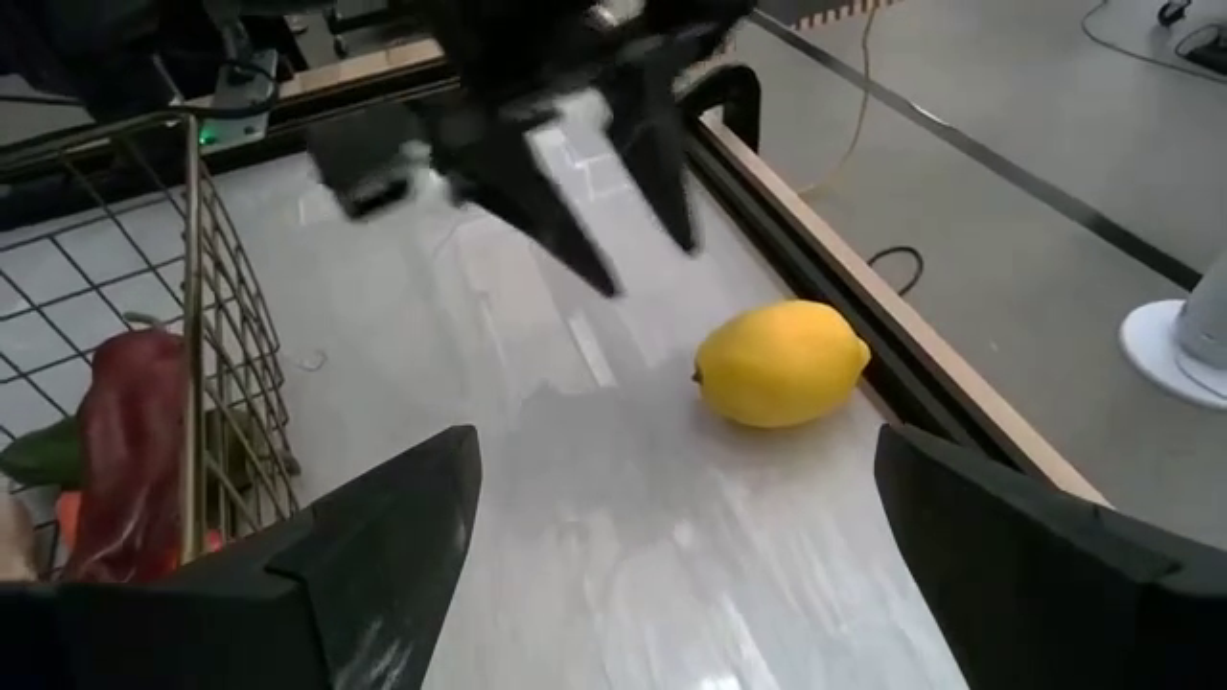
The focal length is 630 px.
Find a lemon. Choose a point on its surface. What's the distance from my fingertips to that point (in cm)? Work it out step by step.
Where the fingertips would meet: at (681, 455), depth ≈ 10.9 cm
Lemon: at (781, 361), depth ≈ 24.5 cm
Forward = object depth - fingertip depth = 24.5 - 10.9 = 13.6 cm
Right of the fingertips ≈ 5.2 cm
Down from the fingertips ≈ -1.4 cm
Total distance = sqrt(forward^2 + right^2 + down^2) = sqrt(13.6^2 + 5.2^2 + (-1.4)^2) = 14.6 cm
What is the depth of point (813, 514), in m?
0.24
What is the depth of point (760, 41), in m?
2.54
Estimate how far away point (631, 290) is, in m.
0.35
